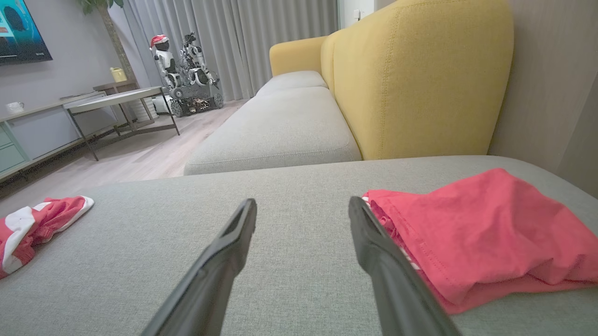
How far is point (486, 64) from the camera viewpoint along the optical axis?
0.48m

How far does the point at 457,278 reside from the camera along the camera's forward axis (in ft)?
0.63

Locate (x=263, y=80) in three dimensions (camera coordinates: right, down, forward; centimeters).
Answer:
(-57.4, -169.0, 363.4)

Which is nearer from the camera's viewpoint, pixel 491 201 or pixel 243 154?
pixel 491 201

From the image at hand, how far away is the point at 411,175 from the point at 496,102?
1.117 ft

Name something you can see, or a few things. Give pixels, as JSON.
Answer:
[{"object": "white band", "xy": [20, 219]}]

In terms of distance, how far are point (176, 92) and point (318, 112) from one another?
298.7cm

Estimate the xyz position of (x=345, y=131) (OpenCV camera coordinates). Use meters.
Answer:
(0.155, -0.184, 0.765)

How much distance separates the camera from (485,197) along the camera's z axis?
24.6 cm

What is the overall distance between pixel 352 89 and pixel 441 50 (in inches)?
14.07

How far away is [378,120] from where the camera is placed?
1.934 ft

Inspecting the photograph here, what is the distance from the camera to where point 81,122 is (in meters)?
2.09

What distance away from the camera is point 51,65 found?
216.0cm

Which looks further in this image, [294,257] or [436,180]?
[436,180]

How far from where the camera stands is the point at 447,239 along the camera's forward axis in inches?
8.63

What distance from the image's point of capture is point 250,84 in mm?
3671

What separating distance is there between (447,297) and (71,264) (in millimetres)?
472

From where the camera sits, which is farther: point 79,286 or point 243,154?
point 243,154
